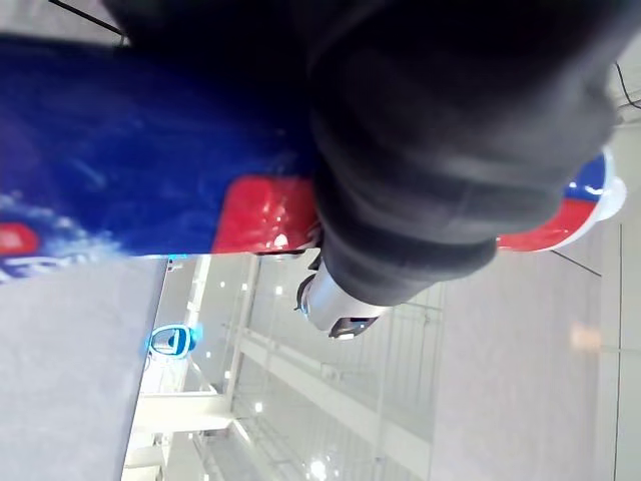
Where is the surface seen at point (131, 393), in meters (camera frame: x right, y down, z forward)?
(-0.239, 0.170, 0.364)

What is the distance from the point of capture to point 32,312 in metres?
0.32

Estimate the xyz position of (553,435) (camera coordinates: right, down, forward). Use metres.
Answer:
(0.554, 0.453, 0.745)

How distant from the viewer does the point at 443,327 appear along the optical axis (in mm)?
574

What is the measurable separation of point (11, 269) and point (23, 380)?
396mm

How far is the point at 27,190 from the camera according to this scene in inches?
1.79

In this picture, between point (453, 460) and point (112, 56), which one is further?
point (453, 460)

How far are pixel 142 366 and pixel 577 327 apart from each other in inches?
39.68

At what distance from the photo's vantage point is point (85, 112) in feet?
0.15

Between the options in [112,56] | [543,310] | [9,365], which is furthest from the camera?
[543,310]

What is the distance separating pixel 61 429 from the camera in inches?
12.85

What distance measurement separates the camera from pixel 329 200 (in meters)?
0.06

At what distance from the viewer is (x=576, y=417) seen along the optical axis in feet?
2.62

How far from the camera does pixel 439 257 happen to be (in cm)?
6.5

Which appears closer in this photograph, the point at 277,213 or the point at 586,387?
the point at 277,213

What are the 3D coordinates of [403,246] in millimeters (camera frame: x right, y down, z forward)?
(16, -1, 64)

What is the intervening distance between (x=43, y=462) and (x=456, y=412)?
1.994ft

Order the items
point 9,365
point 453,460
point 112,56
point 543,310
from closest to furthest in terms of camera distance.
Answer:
point 112,56, point 9,365, point 453,460, point 543,310

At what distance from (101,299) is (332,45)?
0.41m

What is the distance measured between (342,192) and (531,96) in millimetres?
34

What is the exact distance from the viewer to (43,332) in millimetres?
322

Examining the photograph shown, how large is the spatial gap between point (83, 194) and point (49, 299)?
0.39 meters

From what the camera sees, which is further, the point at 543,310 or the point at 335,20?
the point at 543,310
